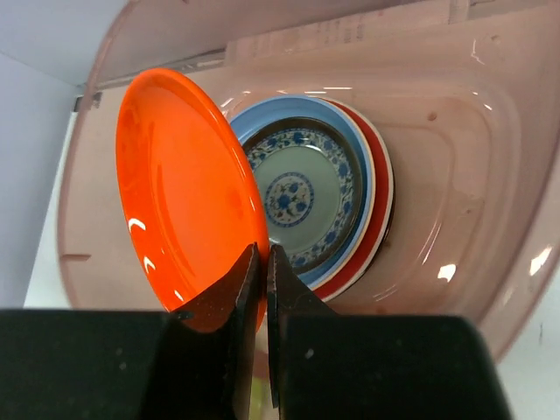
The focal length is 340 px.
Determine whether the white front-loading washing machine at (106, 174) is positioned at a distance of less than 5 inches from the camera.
Not in frame.

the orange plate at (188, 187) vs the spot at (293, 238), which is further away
The spot at (293, 238).

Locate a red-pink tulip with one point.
Not in view.

